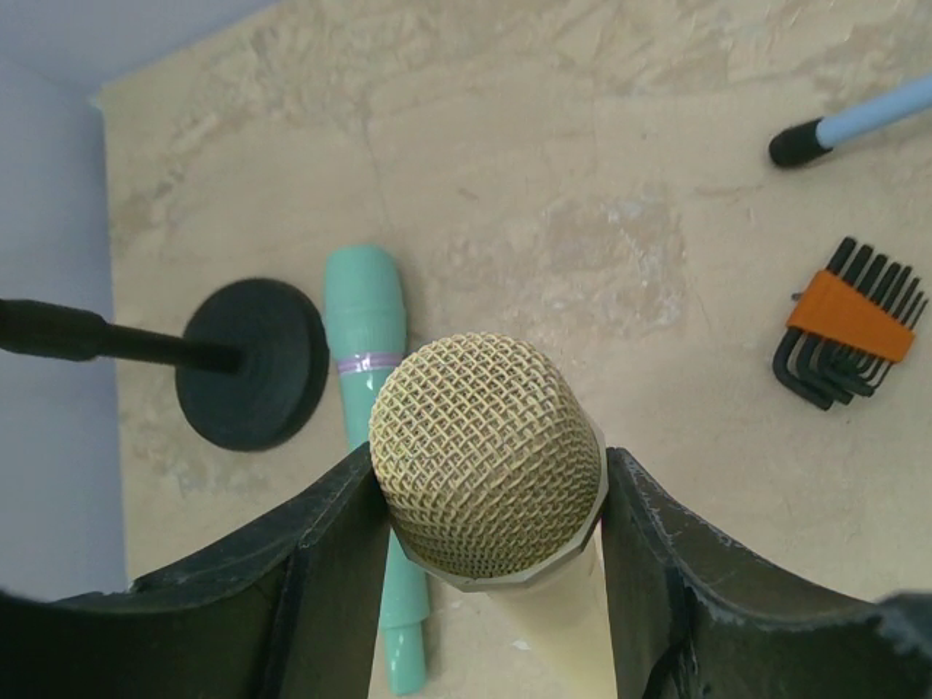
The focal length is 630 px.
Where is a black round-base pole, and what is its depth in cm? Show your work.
Position in the image: (248, 408)
Edges: (236, 450), (270, 279)
Apparent span = √((270 − 236)² + (450 − 279)²) = 174 px
Physical span ≈ 10.6 cm
Depth = focal length × physical span ÷ apparent span = 630 × 10.6 ÷ 174 = 38.4 cm
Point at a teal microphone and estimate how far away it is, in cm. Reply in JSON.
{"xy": [363, 299], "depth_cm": 33.6}
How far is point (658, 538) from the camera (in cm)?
8.8
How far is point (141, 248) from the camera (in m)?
0.45
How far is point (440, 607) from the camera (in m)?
0.34
